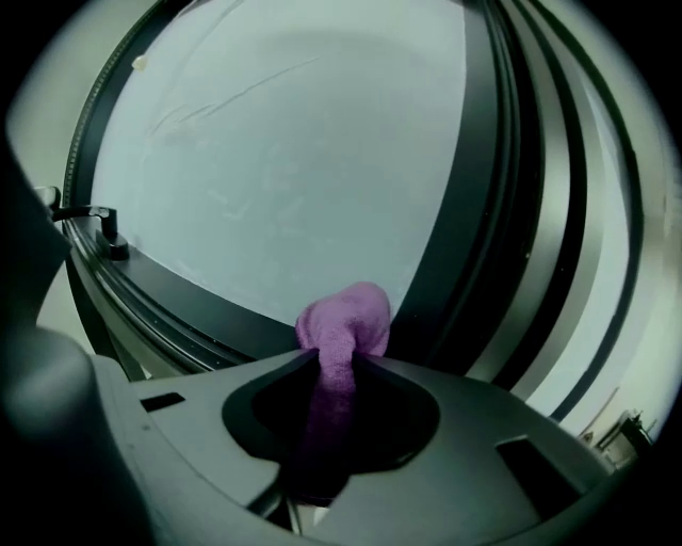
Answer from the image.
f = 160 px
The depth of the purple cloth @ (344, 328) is 10.2 cm.
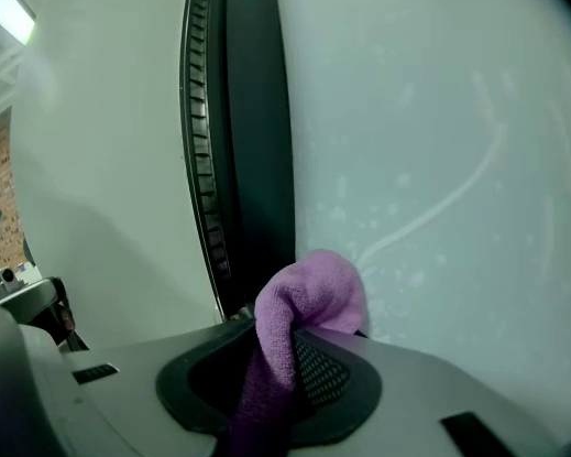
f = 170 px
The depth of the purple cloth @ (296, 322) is 9.8 cm.
